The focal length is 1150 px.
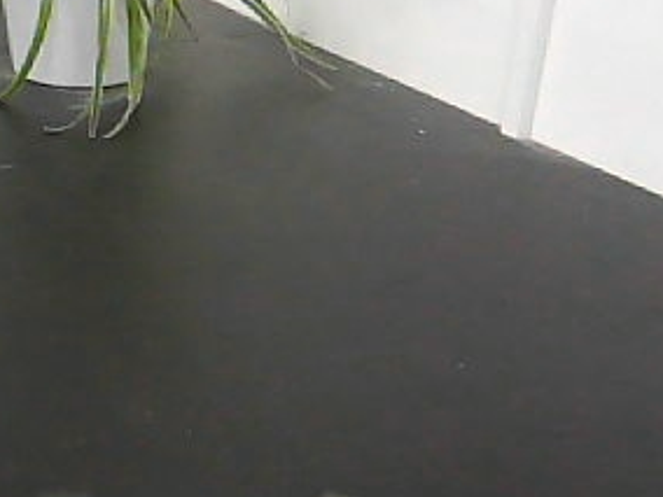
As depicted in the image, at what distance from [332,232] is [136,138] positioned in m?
0.251

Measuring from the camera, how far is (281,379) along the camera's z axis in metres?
0.675

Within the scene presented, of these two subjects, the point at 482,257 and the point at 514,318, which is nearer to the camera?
the point at 514,318

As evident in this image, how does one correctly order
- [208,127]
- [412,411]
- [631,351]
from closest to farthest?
[412,411] < [631,351] < [208,127]

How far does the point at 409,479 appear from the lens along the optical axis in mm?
599

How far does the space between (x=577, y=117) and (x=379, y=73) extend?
29.5 cm

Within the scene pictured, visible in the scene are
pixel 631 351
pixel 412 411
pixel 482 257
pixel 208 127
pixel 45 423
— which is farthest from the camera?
pixel 208 127

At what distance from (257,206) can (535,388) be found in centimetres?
30.5

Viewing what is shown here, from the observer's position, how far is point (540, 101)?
1123 millimetres

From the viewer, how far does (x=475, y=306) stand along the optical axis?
790 millimetres

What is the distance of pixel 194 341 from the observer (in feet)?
2.319

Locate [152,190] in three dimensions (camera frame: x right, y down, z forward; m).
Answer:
(-0.144, -0.048, 0.929)

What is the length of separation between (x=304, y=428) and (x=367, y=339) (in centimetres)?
11.6

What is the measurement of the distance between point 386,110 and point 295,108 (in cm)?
9.2

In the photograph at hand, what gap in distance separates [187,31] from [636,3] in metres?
0.595

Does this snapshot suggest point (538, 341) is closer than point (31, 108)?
Yes

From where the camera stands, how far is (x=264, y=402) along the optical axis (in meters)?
0.652

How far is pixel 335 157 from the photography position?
3.403 feet

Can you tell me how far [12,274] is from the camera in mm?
765

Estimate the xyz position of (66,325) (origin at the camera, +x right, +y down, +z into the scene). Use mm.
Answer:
(-165, 48, 709)

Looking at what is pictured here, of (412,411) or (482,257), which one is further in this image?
(482,257)

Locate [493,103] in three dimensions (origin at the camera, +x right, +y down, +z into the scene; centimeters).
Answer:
(15.8, -14.2, 117.5)

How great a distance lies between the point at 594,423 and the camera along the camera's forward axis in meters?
0.669
